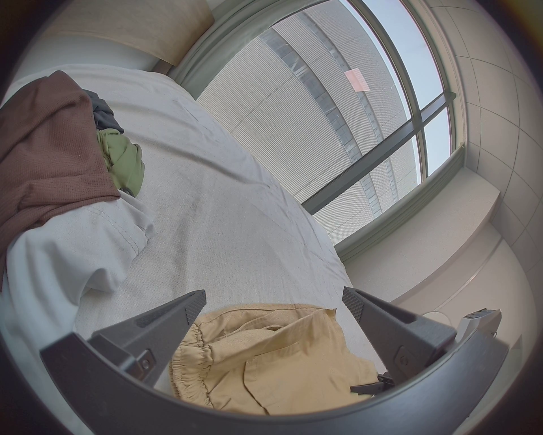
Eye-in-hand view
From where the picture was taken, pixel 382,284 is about 145 centimeters away.
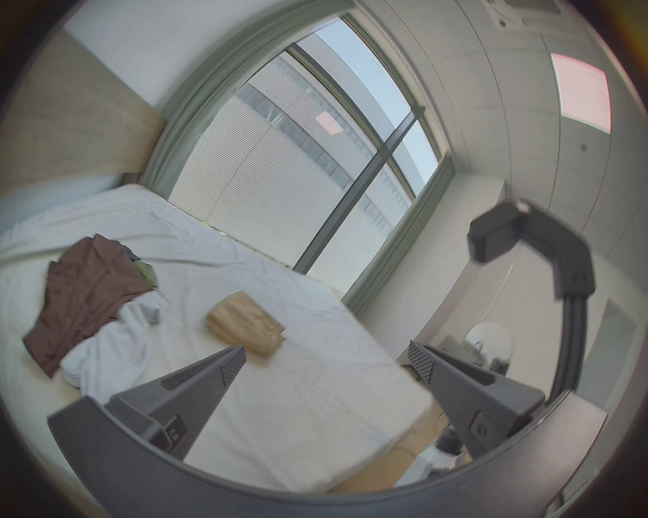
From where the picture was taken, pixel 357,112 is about 141 centimeters away.
